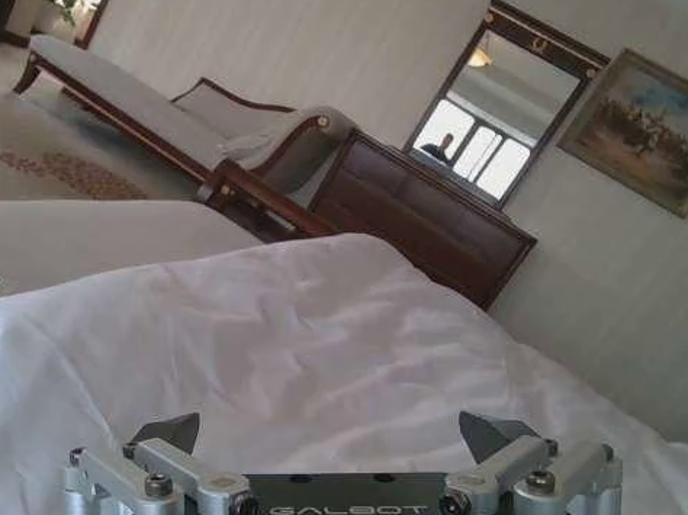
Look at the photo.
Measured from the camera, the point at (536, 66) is 3.39 m away.
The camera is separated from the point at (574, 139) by 3.40 m.
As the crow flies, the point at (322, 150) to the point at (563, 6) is 1.56 m.
